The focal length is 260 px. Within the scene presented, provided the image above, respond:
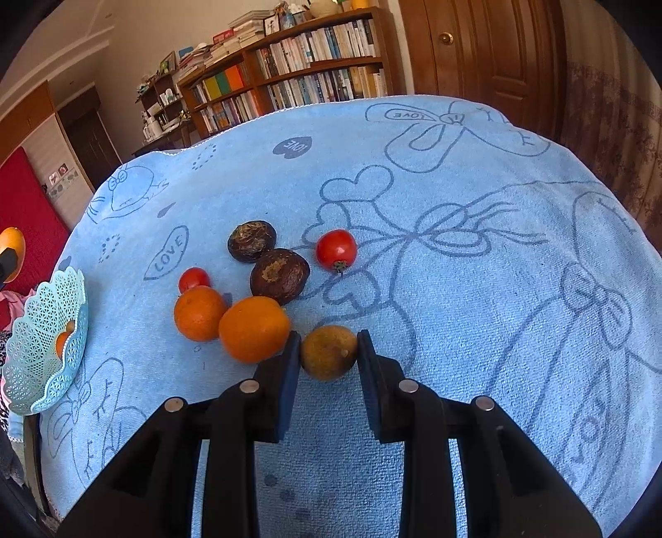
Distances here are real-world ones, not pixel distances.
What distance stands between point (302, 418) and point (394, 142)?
0.31 meters

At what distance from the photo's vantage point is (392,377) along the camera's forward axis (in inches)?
3.24

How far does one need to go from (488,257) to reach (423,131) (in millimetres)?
230

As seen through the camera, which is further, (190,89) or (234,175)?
(190,89)

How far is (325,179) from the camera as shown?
0.26m

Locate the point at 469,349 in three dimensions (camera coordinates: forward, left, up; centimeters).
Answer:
(11.9, -7.7, -4.1)

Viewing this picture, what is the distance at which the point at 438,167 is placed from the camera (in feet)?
0.76

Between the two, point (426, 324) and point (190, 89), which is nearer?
point (426, 324)

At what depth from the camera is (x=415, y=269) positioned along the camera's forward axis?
16.1 cm

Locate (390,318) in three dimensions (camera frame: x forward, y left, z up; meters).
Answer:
(0.144, -0.036, -0.026)

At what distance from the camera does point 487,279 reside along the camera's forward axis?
0.14 metres

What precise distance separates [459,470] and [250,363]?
0.13 m

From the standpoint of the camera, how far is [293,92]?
118.6 centimetres

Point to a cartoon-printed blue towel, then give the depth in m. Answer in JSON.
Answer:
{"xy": [413, 207], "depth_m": 0.202}

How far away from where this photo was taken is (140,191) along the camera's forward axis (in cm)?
38.7

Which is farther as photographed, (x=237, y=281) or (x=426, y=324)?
(x=237, y=281)

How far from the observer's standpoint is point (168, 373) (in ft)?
0.48

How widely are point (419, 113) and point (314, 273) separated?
348 mm
